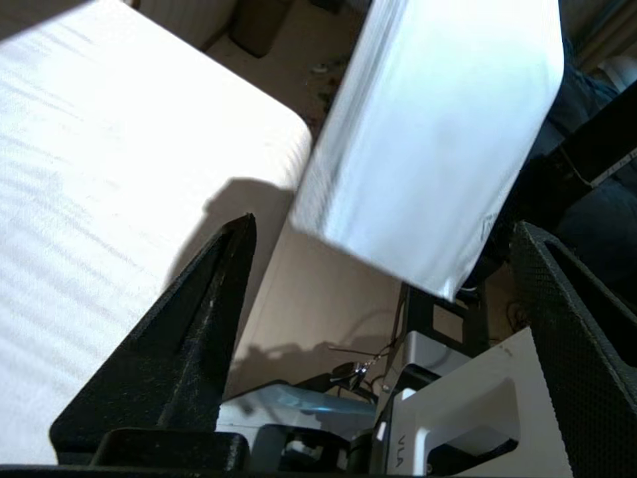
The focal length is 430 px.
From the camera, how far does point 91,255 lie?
9.02 inches

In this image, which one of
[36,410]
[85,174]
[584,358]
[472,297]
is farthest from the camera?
[472,297]

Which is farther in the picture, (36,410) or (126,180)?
(126,180)

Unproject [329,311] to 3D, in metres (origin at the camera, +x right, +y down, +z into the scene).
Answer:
(0.037, 0.216, 1.285)

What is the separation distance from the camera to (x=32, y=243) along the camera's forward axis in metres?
0.217

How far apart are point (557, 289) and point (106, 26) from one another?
37.8cm

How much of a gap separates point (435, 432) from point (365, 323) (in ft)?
2.942

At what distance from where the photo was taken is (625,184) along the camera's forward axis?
5.376 feet

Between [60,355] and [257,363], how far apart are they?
0.909 metres

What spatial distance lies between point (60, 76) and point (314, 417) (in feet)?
2.224

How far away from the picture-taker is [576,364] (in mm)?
83

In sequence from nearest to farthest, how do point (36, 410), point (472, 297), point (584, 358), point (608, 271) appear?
point (584, 358) < point (36, 410) < point (472, 297) < point (608, 271)

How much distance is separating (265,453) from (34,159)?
61.0cm

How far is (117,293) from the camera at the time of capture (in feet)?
0.733

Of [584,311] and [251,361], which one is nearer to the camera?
[584,311]

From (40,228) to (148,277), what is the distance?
5.6cm

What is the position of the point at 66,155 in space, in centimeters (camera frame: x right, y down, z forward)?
(-14.3, -4.8, 25.7)

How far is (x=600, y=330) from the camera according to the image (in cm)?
8.2

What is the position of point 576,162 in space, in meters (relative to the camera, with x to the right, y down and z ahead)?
(0.312, -0.093, 0.495)

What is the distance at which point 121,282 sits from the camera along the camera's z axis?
228 mm

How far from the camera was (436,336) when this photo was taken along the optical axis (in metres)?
0.596

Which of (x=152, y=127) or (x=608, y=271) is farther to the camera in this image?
(x=608, y=271)

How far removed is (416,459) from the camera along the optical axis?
1.417 feet
